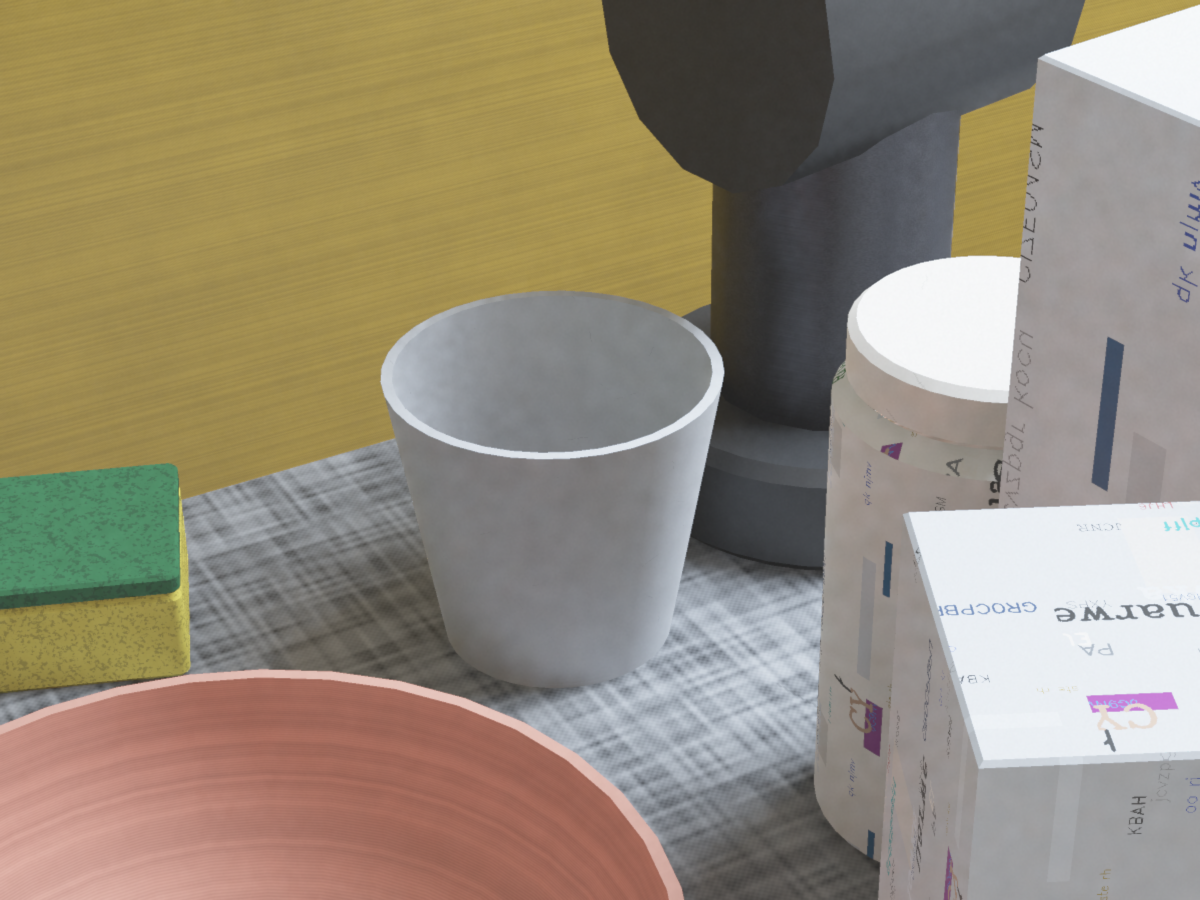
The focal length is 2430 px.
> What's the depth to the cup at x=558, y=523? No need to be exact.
0.63 m
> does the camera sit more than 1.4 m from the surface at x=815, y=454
no
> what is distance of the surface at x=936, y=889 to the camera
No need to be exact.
0.37 m
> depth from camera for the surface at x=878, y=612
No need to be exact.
0.56 m
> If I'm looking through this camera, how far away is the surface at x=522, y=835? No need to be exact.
0.54 m
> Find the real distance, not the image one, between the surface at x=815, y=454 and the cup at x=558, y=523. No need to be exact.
0.11 m
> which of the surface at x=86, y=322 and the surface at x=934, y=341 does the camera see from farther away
the surface at x=86, y=322
